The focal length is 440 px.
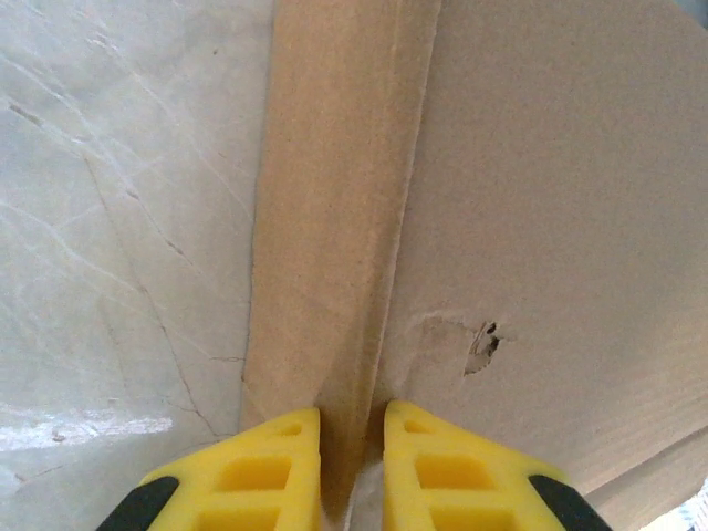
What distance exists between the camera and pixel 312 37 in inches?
3.70

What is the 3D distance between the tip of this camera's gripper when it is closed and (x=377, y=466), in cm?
1.4

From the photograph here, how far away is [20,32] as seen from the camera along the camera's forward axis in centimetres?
8.0

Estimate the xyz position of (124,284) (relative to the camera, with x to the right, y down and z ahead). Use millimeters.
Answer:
(-52, 4, 101)

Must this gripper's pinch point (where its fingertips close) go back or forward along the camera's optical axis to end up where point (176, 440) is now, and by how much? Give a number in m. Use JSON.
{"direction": "forward", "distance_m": 0.025}

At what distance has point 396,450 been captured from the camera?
0.232 ft

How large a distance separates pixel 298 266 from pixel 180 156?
0.04 metres

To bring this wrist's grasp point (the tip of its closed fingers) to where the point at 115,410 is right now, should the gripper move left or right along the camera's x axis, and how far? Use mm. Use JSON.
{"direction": "left", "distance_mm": 58}

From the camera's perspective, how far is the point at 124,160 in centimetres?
9.5

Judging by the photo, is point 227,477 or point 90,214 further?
point 90,214

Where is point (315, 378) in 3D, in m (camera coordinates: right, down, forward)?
(-0.007, 0.026, 0.100)

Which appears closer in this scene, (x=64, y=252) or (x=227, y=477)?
(x=227, y=477)

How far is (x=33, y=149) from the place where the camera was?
0.278 feet

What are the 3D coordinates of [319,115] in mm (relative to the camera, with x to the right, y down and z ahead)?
(-6, -33, 94)

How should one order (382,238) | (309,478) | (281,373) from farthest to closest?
(281,373)
(382,238)
(309,478)

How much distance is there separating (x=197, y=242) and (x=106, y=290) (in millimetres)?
23

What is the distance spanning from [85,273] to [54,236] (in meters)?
0.01

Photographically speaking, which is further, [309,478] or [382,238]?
[382,238]

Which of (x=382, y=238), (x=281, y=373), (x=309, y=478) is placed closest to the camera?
(x=309, y=478)

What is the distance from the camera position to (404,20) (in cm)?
7.7

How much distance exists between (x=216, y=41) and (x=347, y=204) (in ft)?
0.17

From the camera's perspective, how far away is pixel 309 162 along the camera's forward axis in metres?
0.10

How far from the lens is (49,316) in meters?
0.09

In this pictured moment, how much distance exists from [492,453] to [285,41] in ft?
0.31

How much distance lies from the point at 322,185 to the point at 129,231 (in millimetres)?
45

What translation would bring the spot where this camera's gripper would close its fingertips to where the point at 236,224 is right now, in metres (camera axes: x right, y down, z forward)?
(-0.030, -0.046, 0.020)

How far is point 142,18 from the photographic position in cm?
9.0
